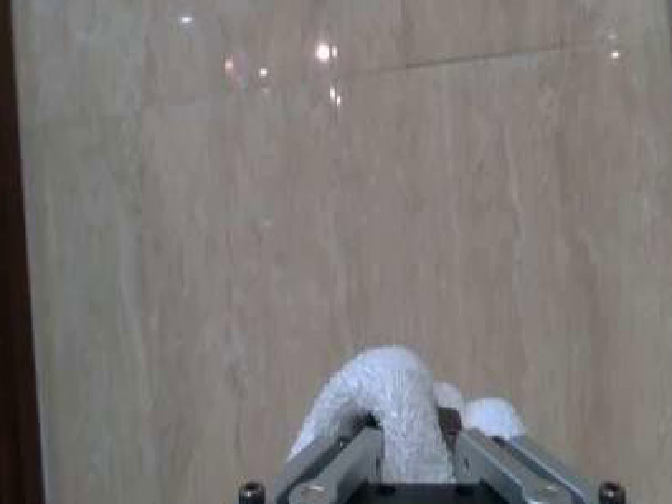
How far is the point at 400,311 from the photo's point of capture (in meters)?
0.402

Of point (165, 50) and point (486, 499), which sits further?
point (165, 50)

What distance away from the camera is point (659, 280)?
37.9 centimetres

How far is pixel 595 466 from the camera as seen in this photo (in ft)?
1.249

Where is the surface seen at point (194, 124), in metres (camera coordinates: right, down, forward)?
(-0.109, -0.074, 0.427)

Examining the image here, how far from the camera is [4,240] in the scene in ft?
1.386

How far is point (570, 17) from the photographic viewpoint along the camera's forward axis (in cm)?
39.3

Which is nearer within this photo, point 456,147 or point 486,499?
point 486,499

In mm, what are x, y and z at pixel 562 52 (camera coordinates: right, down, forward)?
(172, -114, 393)

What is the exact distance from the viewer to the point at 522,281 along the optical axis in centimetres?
39.2

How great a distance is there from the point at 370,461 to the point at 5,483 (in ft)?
1.225

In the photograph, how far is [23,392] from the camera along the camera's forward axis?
42.2 centimetres

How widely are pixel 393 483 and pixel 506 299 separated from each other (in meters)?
0.270

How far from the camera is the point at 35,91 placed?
44.3 cm

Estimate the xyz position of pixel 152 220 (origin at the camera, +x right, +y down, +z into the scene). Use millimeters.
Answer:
(-140, -18, 428)

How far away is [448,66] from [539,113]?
0.241 ft

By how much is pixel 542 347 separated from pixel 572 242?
0.063 m

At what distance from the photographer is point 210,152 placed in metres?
0.424

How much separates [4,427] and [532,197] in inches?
16.22

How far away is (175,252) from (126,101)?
0.097 metres
